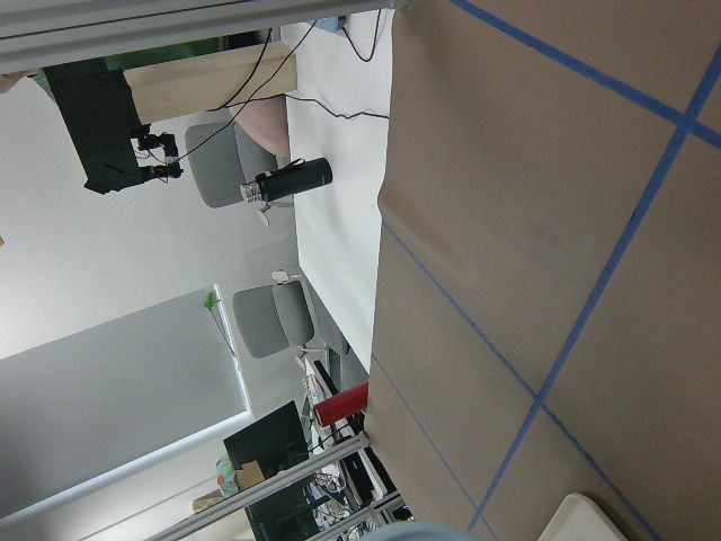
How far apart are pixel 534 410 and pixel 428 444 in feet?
1.42

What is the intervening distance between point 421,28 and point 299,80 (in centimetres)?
75.4

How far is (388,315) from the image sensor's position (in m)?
1.03

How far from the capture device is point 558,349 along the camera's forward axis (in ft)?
1.98

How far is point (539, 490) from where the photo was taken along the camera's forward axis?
2.452ft

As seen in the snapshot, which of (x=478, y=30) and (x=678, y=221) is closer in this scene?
(x=678, y=221)

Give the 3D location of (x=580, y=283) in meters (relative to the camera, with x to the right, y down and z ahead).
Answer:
(0.225, 0.015, 0.537)

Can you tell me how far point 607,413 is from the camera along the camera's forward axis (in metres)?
0.56

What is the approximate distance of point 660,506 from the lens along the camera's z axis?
54.1 centimetres

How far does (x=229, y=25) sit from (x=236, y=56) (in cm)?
79.0

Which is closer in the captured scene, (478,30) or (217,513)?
(478,30)

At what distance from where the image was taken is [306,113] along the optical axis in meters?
1.35

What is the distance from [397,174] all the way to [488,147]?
9.00 inches

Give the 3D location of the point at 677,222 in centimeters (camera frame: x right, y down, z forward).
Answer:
(25.3, -3.7, 41.7)

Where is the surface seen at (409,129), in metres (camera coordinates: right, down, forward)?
(0.067, -0.196, 0.730)

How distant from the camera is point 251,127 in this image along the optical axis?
1561 millimetres

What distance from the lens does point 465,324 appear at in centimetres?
77.2

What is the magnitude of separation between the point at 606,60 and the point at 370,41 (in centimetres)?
60.7

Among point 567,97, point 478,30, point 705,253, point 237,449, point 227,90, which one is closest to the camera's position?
point 705,253

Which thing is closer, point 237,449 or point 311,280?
point 311,280

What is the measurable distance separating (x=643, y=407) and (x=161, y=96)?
114.5 centimetres

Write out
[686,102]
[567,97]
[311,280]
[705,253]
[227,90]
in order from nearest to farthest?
[686,102] → [705,253] → [567,97] → [227,90] → [311,280]

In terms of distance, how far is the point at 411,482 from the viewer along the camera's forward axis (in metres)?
1.26
